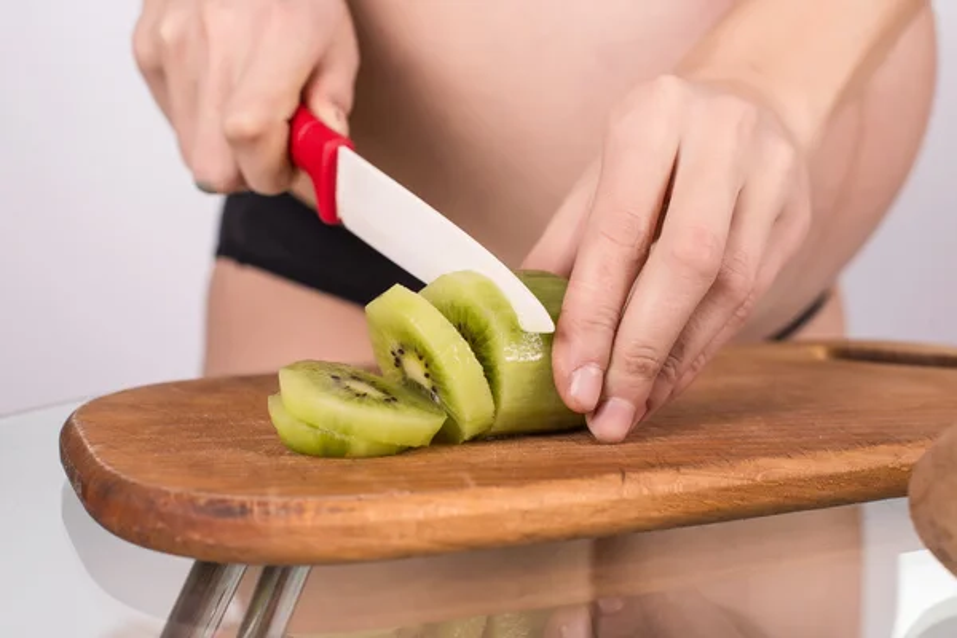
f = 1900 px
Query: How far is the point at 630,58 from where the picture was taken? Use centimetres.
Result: Its depth is about 71.2 cm.
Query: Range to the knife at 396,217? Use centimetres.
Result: Close to 62.2 cm.
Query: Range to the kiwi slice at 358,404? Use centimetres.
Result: Looks like 55.5 cm.
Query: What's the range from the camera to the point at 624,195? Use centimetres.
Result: I'd estimate 57.5 cm.
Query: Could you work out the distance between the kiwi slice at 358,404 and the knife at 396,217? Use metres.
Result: 0.090 m
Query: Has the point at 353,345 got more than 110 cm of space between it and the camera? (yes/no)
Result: No
